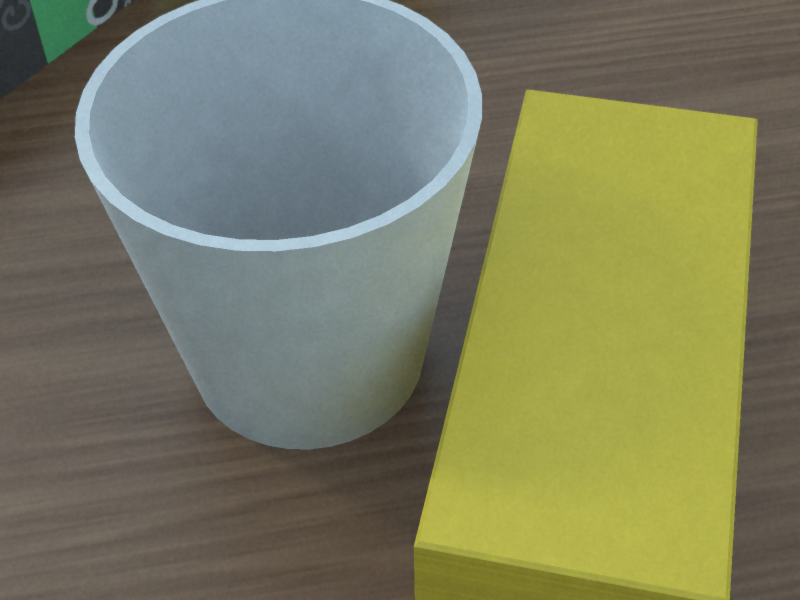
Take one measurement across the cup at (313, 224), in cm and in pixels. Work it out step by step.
Physical size ~ 7.3 cm
Edges: (113, 224), (456, 224)
Size in the image = 456 - 113 = 343 px
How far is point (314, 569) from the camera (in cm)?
29.3
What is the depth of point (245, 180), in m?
0.327
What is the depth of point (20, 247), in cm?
36.3
